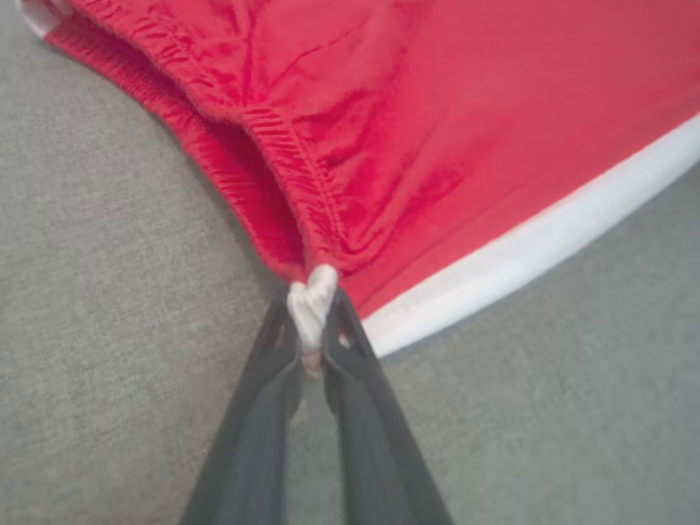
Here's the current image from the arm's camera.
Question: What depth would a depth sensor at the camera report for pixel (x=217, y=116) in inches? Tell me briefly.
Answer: Somewhere near 5.5 inches.

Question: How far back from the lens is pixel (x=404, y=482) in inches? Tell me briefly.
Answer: Maybe 2.4 inches.

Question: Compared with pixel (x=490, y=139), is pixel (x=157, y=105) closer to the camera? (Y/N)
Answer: Y

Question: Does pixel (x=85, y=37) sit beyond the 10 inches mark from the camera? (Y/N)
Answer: N

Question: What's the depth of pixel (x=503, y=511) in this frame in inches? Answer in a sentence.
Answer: The camera is 5.5 inches from pixel (x=503, y=511).

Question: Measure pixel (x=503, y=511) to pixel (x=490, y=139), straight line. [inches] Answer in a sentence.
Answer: My estimate is 5.6 inches.

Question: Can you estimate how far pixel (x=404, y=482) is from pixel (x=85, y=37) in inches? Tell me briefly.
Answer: Somewhere around 7.9 inches.

